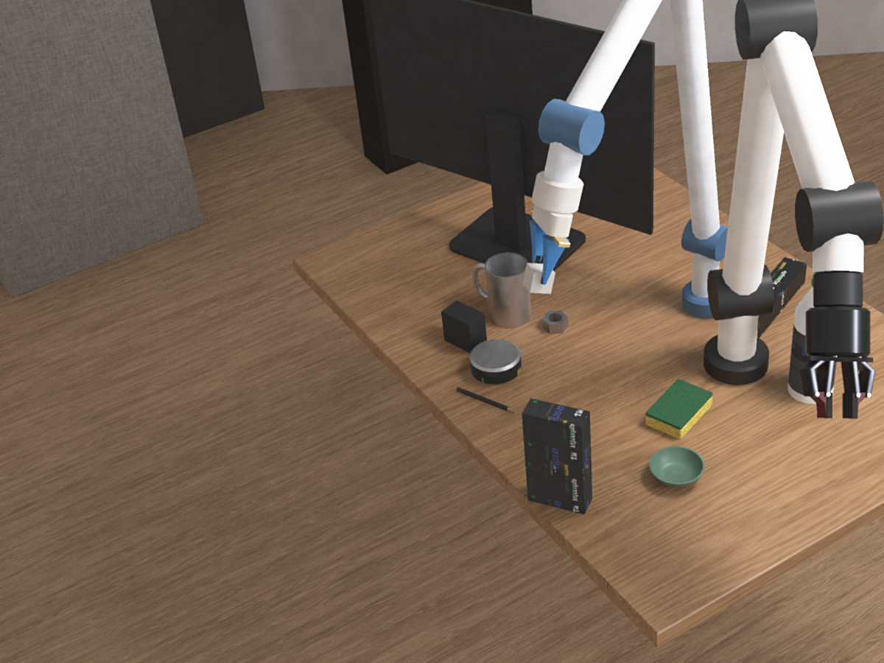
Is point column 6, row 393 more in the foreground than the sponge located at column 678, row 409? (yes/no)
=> No.
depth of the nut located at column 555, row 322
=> 2.26 metres.
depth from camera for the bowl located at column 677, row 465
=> 1.99 metres.
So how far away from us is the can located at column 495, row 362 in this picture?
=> 2.17 metres.
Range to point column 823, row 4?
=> 4.71 metres.
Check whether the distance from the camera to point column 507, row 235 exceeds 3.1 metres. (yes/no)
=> No.
